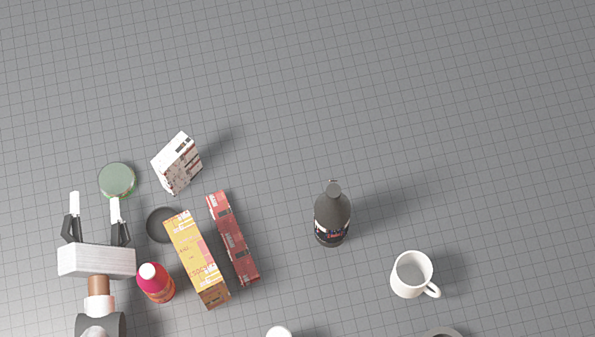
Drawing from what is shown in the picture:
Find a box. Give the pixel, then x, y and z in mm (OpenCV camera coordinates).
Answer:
(197, 260), at (-201, 184, 1816)

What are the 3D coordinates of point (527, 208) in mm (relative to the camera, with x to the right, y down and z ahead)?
(520, 91, 2046)

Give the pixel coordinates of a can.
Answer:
[116,180]

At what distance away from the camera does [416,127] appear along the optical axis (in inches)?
83.30

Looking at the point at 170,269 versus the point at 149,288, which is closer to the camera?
the point at 149,288

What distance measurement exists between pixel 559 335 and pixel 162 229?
35.50 inches

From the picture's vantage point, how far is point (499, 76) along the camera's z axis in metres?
2.155

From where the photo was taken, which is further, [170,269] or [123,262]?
[170,269]

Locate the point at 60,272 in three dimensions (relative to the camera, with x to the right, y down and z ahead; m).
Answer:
(-0.477, 0.210, 1.823)

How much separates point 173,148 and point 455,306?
701 mm

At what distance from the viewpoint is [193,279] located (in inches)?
70.99

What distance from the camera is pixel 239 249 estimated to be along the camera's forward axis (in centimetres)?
198.9

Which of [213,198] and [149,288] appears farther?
[213,198]

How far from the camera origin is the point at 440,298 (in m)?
1.983

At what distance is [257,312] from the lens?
1.980 m

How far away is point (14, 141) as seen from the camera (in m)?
2.122

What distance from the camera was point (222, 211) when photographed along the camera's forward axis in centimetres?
201.8

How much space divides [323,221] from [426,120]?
0.432 metres

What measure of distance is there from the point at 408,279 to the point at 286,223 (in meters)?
0.298
